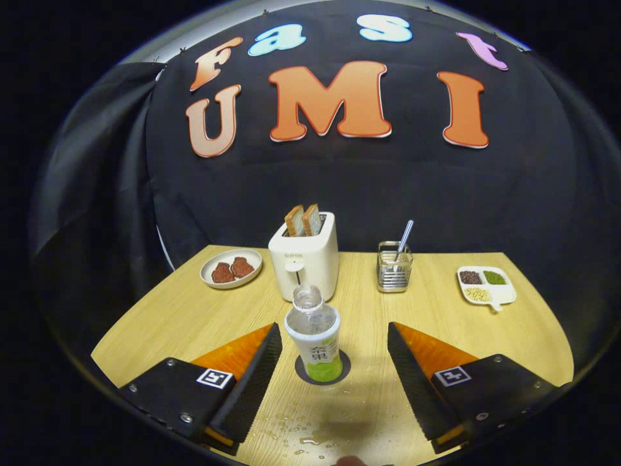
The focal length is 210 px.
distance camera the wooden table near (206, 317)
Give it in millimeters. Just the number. 401
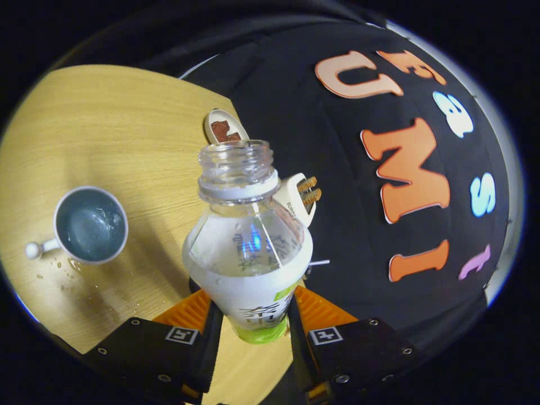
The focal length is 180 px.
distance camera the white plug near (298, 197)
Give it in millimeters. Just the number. 415
